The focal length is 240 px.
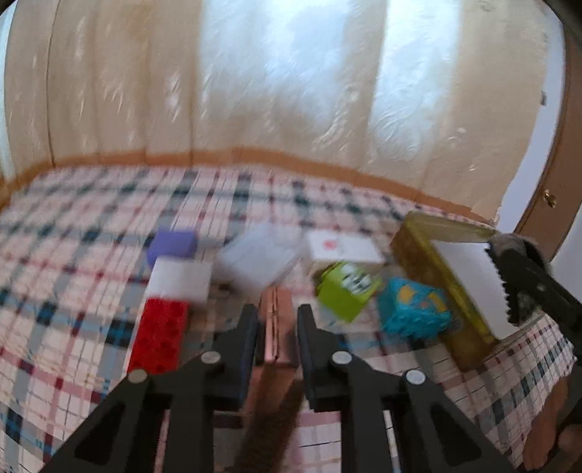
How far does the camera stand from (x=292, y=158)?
1.307 ft

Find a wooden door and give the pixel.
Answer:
(562, 158)

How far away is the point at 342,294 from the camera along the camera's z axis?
18.7cm

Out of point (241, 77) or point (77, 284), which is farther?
point (241, 77)

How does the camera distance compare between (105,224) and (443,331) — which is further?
(105,224)

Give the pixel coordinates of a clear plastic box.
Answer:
(261,255)

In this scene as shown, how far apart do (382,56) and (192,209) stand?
36.3 cm

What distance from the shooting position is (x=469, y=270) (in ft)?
0.974

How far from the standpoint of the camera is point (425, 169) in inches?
16.43

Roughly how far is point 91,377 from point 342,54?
0.451 meters

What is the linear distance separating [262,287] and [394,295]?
112 millimetres

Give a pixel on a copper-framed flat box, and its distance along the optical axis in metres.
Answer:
(275, 321), 0.109 metres

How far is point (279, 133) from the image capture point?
376 mm

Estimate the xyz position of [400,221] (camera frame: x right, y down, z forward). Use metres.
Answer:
(0.182, -0.026, 0.374)

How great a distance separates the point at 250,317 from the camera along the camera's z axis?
10.3 cm

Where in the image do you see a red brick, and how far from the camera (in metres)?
(160, 335), 0.128 metres

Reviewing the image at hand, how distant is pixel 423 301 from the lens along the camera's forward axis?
0.620 ft

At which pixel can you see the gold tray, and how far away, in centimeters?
(427, 257), 23.3 centimeters

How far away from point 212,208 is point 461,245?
40.3cm

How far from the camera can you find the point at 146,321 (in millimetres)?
132

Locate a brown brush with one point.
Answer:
(269, 436)

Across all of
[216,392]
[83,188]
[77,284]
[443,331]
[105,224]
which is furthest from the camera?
[83,188]

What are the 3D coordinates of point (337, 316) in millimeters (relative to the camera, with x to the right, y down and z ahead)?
(40, 68, 198)
